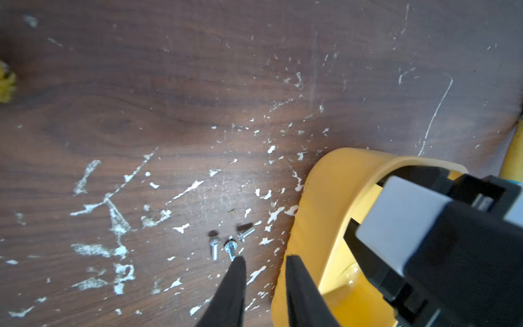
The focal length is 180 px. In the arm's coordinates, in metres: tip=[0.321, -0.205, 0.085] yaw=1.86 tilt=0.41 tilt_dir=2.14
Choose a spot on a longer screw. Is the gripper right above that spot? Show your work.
Longer screw: at (246, 233)
Going straight down, the gripper lands at: (230, 195)
Error right in the image ≈ 0.012 m
Error up in the image ≈ -0.041 m
Image right, in the arm's axes = (cos(yaw), sin(yaw)) = (cos(1.86), sin(1.86)) = (-0.285, 0.958)
Image up, in the arm's axes = (-sin(yaw), cos(yaw)) = (-0.958, -0.285)
Move = error right · image right + error up · image up = 0.012 · (-0.285, 0.958) + (-0.041) · (-0.958, -0.285) = (0.036, 0.023) m
Goal = tip + move = (0.321, -0.205) + (0.036, 0.023) = (0.357, -0.182) m
Distance to move = √(0.036² + 0.023²) = 0.043 m
Lined up (within 0.02 m)? 0.043 ≥ 0.02, so no
